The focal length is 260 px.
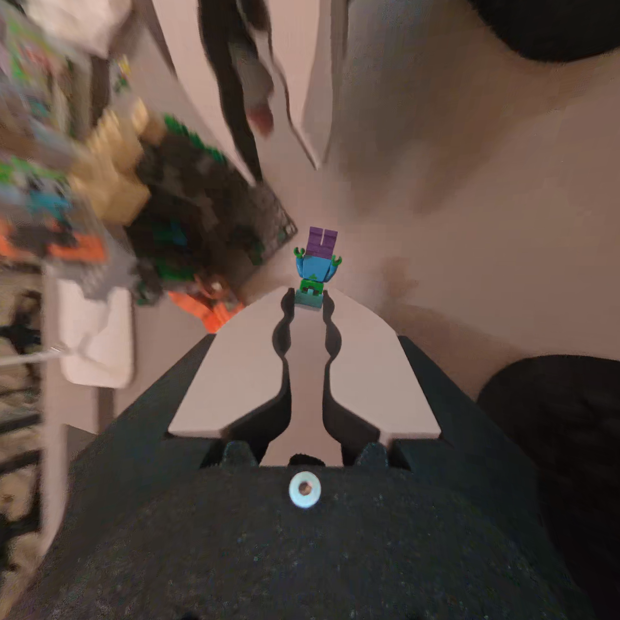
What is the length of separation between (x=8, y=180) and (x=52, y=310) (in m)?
0.183

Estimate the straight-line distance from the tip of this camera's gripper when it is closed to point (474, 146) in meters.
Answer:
0.141

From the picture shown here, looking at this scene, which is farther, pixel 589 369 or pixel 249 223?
pixel 249 223

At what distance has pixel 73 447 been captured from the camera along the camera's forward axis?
378 mm

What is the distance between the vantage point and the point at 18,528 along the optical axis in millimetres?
1490

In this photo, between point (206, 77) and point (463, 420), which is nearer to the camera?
point (463, 420)

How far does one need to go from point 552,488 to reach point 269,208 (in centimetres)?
25.5

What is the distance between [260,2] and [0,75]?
42.2 cm

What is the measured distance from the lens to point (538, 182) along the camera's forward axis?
0.488 ft

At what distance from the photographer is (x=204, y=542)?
1.67 inches

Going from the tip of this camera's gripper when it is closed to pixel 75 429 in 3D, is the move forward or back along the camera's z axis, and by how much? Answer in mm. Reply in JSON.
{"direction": "forward", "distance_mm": 233}

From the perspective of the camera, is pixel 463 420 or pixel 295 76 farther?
pixel 295 76

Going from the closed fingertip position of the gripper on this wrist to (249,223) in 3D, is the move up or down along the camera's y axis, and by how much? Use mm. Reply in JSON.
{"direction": "up", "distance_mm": 69}

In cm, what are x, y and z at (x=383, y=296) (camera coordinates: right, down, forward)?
(5.2, -1.0, 18.6)

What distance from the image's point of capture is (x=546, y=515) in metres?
0.131

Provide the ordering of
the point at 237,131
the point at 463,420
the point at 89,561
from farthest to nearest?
the point at 237,131 > the point at 463,420 > the point at 89,561

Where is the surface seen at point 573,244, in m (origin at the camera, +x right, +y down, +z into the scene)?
(0.144, -0.036, 0.142)

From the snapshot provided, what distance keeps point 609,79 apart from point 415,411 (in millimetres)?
207

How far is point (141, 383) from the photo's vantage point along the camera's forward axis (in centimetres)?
30.8

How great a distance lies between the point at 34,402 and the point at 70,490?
2.487m

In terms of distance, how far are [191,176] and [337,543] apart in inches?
9.81

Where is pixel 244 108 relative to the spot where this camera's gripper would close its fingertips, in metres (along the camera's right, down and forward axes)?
(-0.035, -0.103, 0.001)

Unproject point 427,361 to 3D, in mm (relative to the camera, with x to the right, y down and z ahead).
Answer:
(38, 17, 84)

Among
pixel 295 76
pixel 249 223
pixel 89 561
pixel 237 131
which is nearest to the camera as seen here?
pixel 89 561

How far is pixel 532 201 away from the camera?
0.491ft

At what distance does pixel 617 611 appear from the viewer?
0.119 m

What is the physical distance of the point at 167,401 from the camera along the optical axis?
0.227ft
